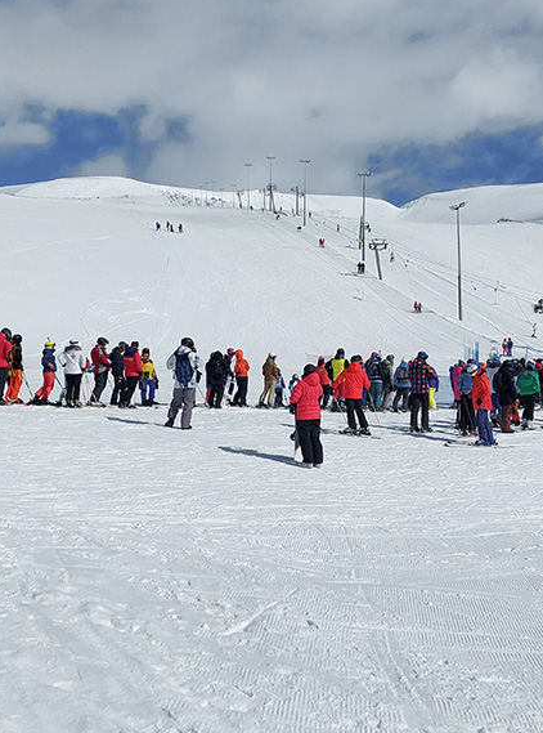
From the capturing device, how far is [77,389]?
711 inches

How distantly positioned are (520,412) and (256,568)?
1513cm

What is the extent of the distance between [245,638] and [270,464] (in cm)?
685

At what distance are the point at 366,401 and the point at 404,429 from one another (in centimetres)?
411

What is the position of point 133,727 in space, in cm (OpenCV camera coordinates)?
(-67, 177, 422)

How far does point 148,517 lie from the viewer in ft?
28.7

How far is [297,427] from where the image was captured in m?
12.3

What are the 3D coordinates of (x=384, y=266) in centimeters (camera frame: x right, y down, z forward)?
(803, -713, 5607)

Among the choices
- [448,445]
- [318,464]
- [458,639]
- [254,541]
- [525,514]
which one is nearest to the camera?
[458,639]

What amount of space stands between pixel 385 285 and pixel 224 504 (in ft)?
131

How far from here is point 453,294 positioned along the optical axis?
49296mm

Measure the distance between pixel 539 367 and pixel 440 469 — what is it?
8631mm

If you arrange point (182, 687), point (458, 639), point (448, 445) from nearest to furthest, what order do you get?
point (182, 687), point (458, 639), point (448, 445)

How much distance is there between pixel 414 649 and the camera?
17.8 feet

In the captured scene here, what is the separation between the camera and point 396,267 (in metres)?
56.0

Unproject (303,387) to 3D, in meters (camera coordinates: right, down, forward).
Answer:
(0.48, 0.29, 11.94)

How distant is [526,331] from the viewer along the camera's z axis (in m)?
42.2

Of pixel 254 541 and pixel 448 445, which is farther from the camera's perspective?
pixel 448 445

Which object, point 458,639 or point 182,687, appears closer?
point 182,687

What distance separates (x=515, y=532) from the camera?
8.66 m

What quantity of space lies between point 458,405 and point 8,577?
11221 mm

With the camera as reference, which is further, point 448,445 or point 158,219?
point 158,219

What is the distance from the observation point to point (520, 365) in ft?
61.5
